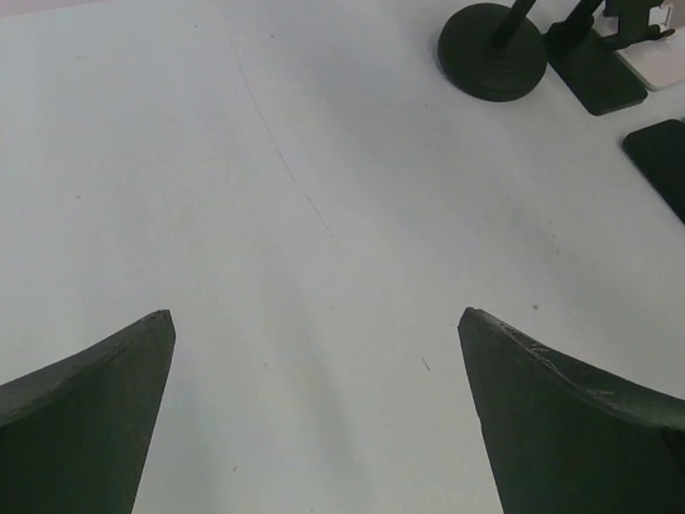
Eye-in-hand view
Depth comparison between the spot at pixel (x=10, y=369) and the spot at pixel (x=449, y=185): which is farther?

the spot at pixel (x=449, y=185)

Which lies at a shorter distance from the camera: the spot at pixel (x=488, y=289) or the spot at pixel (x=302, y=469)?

the spot at pixel (x=302, y=469)

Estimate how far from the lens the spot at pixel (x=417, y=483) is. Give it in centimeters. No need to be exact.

approximately 33 cm

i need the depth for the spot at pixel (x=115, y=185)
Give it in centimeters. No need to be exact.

approximately 41 cm

